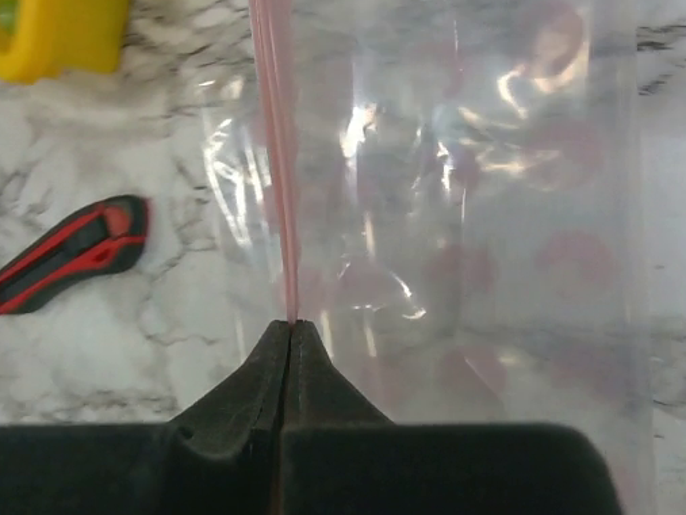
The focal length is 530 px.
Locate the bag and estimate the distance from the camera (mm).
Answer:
(489,205), 206 mm

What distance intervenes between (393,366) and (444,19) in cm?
14.1

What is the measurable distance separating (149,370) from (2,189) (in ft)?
0.549

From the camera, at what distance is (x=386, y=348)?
229mm

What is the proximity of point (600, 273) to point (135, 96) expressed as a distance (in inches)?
9.42

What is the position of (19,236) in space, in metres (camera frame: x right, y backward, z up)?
(-0.213, -0.337, 0.014)

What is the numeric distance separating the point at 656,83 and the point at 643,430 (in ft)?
0.388

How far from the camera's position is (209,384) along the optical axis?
0.903ft

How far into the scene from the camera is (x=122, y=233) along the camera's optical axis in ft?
0.891

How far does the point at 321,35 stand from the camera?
23.0 centimetres

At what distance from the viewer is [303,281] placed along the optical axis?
245 millimetres

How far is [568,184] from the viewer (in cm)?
19.3

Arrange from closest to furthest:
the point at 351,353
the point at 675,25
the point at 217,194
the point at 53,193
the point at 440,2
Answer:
the point at 675,25 < the point at 440,2 < the point at 351,353 < the point at 217,194 < the point at 53,193

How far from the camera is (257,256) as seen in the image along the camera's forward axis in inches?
10.02

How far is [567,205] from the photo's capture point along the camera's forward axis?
0.194 meters

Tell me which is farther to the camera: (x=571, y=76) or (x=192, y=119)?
(x=192, y=119)

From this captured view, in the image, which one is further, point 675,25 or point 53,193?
point 53,193

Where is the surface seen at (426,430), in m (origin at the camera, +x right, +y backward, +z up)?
(0.005, -0.034, -0.011)

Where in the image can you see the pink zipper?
(275,137)
